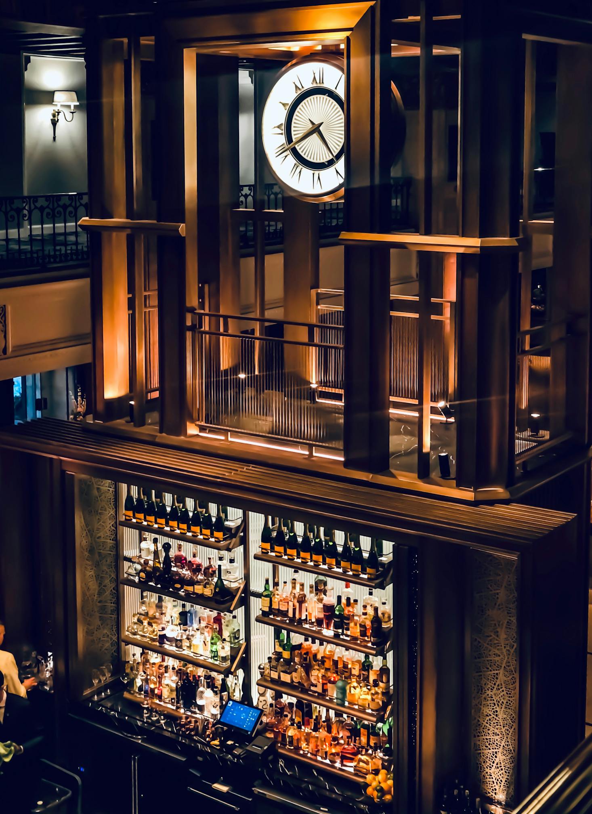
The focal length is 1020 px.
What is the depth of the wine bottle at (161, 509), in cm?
655.9
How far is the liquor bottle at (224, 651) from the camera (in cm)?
635.9
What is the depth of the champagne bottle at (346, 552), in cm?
582.4
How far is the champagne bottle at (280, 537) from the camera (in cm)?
612.5
